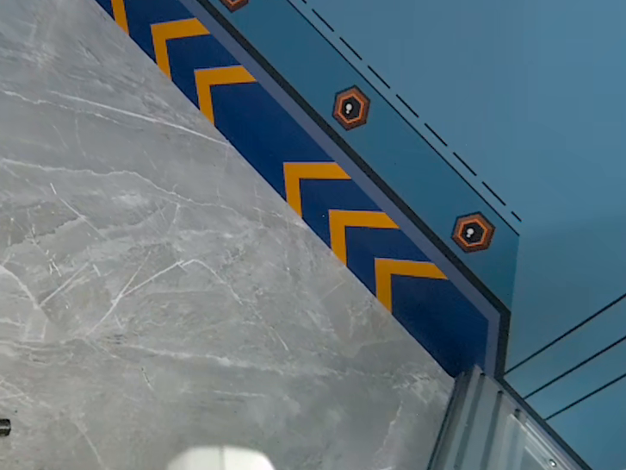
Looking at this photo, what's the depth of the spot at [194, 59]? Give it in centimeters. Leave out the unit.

78.2

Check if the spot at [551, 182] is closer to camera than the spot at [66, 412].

No.

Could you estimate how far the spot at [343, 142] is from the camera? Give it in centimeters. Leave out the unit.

74.5

